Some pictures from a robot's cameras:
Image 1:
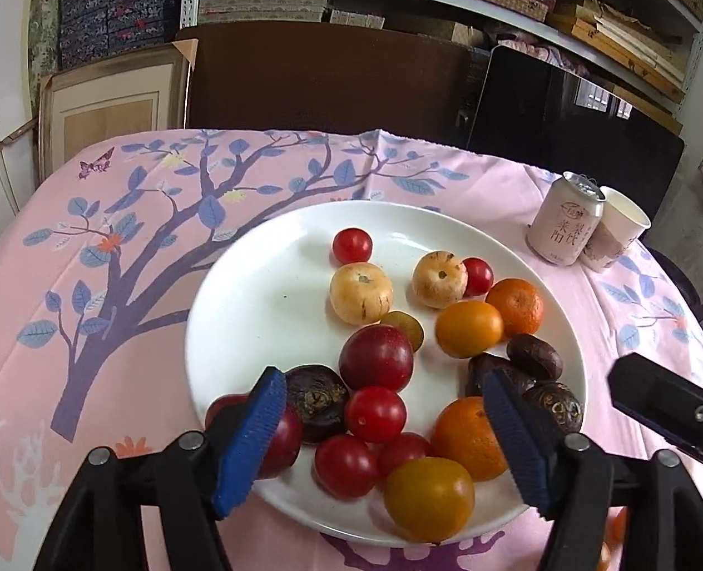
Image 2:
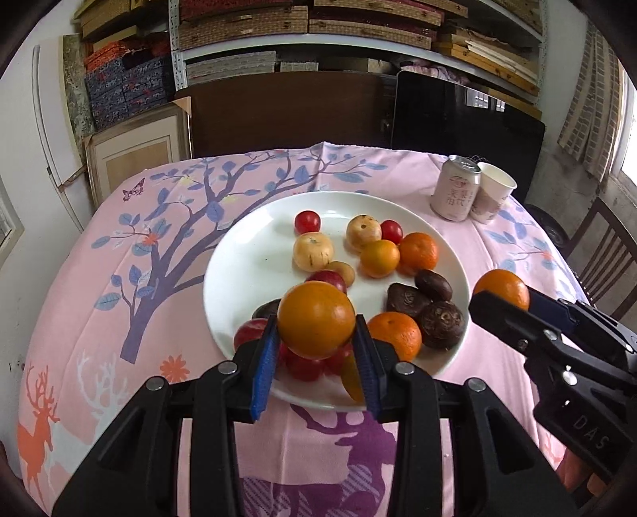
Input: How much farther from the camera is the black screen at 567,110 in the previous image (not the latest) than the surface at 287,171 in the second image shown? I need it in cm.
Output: 40.8 cm
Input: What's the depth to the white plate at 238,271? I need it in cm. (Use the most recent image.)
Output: around 24.2 cm
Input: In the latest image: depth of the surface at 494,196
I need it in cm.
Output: around 28.8 cm
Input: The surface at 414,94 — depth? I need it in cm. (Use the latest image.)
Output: around 75.4 cm
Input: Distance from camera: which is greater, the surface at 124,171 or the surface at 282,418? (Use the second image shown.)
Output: the surface at 124,171
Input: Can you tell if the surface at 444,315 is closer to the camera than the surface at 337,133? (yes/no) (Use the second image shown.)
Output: yes
